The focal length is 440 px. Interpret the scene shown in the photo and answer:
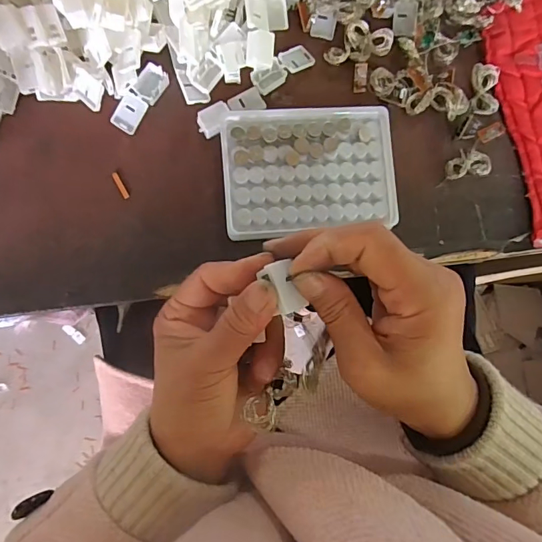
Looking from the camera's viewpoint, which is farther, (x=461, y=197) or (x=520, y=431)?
(x=461, y=197)

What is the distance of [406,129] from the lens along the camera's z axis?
37.1cm

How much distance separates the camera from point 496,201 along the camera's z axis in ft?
1.215

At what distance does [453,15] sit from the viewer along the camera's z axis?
372 millimetres

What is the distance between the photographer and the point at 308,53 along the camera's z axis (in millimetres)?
365

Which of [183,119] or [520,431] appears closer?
[520,431]

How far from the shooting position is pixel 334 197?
1.109 feet

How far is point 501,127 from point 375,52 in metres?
0.123

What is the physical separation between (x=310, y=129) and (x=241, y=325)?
18.3 cm

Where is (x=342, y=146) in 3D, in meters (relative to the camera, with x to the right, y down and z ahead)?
(0.055, -0.096, 0.344)

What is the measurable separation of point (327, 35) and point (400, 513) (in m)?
0.347

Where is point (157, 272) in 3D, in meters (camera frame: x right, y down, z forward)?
(-0.088, 0.001, 0.345)

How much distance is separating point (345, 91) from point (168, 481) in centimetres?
31.6

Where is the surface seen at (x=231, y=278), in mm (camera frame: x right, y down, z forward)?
(-21, 4, 235)

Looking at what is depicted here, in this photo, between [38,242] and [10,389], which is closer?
[38,242]

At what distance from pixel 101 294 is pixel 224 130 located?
15.5 cm

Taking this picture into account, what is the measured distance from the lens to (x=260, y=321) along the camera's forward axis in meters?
0.224

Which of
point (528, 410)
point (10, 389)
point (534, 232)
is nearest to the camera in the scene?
point (528, 410)

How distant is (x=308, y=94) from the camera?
36.6cm

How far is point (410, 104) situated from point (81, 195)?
274mm

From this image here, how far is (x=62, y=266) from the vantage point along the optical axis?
33.3cm

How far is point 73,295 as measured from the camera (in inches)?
13.07

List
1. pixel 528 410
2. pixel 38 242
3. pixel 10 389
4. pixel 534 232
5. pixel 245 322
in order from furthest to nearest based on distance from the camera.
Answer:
pixel 10 389
pixel 534 232
pixel 38 242
pixel 528 410
pixel 245 322
